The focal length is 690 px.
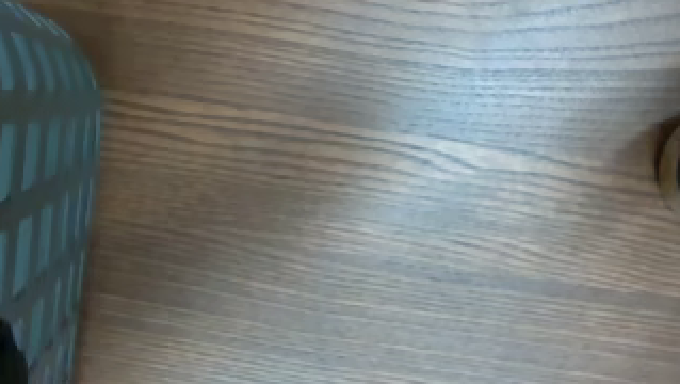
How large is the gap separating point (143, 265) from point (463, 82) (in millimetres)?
204

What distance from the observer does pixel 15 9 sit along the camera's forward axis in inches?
10.35

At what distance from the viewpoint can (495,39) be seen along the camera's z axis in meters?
0.38

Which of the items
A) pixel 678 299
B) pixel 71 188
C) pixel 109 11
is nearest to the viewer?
pixel 71 188

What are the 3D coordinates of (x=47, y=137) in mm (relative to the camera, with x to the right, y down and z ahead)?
(-110, -21, 266)

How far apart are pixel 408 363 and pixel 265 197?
0.12m

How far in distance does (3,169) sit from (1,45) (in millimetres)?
39

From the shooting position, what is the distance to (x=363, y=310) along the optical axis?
1.311 feet

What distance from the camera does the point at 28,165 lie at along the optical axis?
9.70 inches

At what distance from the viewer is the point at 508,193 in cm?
38.9

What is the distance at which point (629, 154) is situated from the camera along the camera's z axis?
38.6cm

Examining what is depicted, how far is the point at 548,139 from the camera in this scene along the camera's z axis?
1.261 feet

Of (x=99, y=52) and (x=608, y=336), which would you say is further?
(x=608, y=336)

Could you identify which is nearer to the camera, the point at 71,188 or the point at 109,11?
the point at 71,188

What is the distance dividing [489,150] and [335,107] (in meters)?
0.09

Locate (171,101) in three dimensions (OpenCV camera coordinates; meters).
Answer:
(-0.091, -0.050, 0.380)

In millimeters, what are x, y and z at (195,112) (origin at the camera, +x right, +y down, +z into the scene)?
(-79, -44, 381)

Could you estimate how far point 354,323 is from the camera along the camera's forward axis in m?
0.40

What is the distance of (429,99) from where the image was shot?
0.38 m

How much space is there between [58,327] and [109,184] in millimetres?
85

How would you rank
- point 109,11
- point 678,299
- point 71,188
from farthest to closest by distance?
point 678,299
point 109,11
point 71,188

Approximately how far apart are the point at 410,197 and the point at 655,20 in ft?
0.56

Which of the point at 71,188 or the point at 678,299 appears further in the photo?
the point at 678,299
